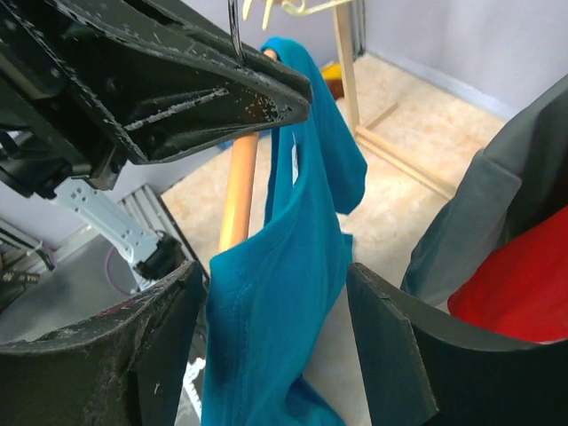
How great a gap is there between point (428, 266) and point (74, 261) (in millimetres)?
828

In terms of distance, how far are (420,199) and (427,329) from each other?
674mm

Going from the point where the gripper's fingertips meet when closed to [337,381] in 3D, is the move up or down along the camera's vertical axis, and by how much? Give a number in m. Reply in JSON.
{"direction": "down", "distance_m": 0.248}

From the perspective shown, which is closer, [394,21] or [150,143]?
[150,143]

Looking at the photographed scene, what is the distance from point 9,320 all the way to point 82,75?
0.91 metres

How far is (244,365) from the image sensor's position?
14.3cm

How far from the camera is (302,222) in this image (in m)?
0.19

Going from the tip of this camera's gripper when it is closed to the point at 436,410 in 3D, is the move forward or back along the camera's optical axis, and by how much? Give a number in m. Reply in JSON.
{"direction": "back", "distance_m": 0.082}

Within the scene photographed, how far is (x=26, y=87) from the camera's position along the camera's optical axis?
12.0 cm

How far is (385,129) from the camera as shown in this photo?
822 millimetres

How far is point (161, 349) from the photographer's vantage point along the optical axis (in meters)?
0.09

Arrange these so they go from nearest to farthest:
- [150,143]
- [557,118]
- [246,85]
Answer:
[246,85], [150,143], [557,118]

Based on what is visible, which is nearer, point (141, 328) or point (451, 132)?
point (141, 328)

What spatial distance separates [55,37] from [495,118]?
859 mm

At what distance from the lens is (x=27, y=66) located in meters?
0.11

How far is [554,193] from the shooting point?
0.28 meters

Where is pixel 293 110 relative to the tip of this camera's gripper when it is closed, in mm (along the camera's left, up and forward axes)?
(-8, 66, 1)

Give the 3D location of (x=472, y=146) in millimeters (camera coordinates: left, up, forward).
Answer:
(-402, 147, 734)

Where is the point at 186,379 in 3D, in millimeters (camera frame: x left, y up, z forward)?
(172, -289, 611)

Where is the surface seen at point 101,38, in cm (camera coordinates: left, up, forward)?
(6.6, 6.4, 12.5)

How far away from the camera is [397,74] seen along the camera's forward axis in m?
0.92

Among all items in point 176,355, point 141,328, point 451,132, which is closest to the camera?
point 141,328

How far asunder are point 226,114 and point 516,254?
10.58 inches

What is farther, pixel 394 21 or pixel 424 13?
pixel 394 21

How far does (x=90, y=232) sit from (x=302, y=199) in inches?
32.96

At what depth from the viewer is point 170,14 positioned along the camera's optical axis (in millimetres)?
133

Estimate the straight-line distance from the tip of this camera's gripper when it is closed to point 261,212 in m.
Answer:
0.64
